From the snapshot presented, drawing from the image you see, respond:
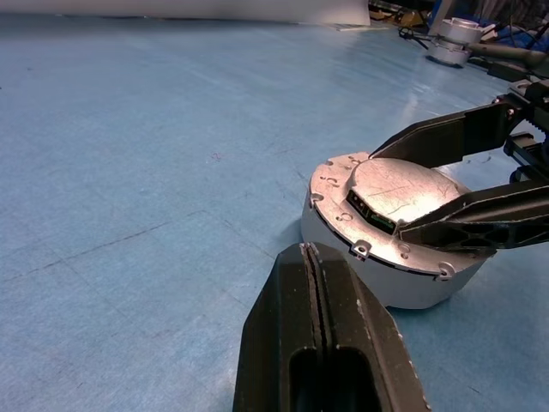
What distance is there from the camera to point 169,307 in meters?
0.135

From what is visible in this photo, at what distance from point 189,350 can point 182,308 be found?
18mm

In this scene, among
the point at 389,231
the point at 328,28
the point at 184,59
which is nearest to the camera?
the point at 389,231

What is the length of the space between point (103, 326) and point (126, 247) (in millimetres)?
41

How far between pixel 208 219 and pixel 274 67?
0.323 metres

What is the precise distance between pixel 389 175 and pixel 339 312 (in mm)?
121

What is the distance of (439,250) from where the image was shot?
143 millimetres

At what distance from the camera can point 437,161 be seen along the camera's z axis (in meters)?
0.194

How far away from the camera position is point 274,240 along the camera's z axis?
0.179m

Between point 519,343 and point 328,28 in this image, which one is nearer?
point 519,343

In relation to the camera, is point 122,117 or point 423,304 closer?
point 423,304

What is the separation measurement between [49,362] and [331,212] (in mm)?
120

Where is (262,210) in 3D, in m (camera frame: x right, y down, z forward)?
(-0.008, 0.000, 0.197)

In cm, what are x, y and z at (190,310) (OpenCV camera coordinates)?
(-3.4, 4.0, 13.7)

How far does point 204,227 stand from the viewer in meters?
0.176

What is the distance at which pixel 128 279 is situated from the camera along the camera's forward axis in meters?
0.142

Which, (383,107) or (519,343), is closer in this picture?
(519,343)

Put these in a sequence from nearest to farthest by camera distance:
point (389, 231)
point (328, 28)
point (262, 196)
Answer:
1. point (389, 231)
2. point (262, 196)
3. point (328, 28)

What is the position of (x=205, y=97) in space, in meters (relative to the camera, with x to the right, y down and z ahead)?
(-0.066, -0.106, 0.314)

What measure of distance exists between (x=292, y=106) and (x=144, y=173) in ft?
0.614

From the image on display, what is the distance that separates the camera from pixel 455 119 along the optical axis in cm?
18.4

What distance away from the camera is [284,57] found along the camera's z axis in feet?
1.610

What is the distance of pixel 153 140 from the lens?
0.768ft
